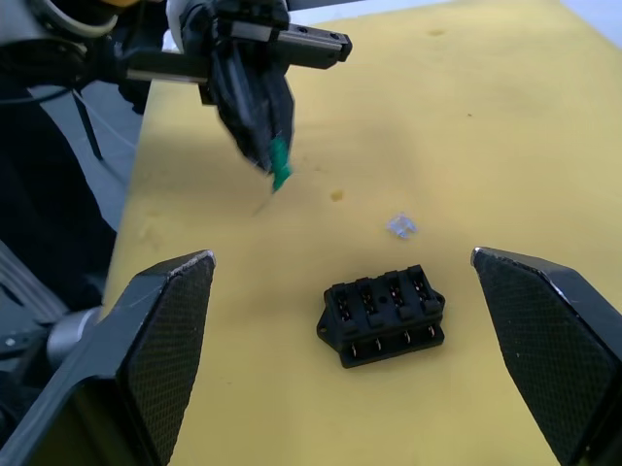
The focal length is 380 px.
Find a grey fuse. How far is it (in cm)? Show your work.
Position in the image: (401, 225)
Opposite edges: (393, 217), (408, 236)
Size in the image = √((408 - 393)² + (236 - 217)²) = 24 px
Real size ≈ 1.9 cm
Depth = focal length × real size / size in the image = 380 × 1.9 / 24 = 30.1 cm
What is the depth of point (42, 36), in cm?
26.8
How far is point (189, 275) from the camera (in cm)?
8.5
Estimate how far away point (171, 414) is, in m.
0.07
